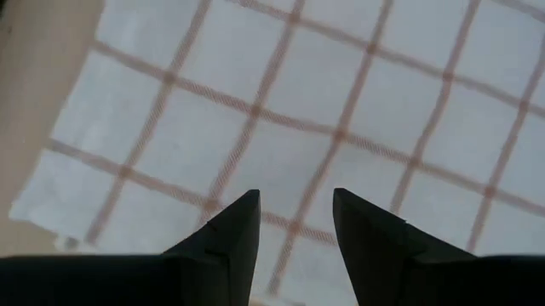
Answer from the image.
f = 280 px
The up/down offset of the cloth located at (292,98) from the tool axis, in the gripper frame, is 30mm up.
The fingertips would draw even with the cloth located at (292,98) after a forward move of 83mm.
